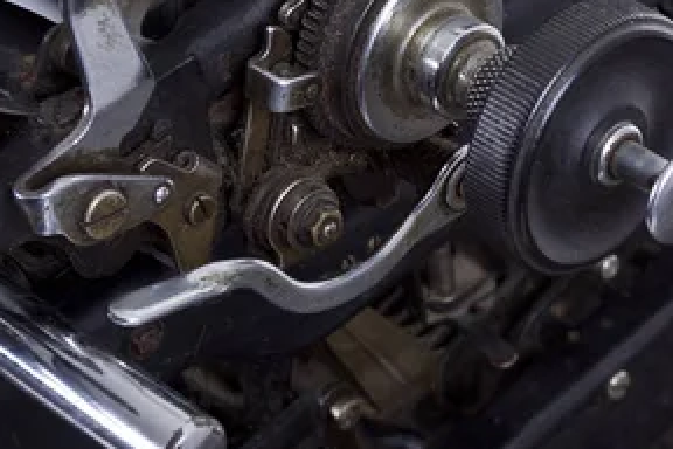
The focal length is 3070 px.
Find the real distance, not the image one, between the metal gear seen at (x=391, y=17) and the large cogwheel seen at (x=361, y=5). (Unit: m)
0.007 m
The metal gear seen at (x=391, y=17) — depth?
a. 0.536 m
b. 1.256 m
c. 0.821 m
a.
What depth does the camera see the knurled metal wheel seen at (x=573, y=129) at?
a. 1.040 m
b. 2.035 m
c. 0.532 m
c.
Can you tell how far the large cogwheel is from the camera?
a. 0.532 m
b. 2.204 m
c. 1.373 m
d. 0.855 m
a.
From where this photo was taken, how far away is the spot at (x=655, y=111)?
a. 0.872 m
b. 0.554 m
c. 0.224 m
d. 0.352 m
b.
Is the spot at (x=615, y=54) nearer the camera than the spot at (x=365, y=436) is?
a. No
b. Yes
b.
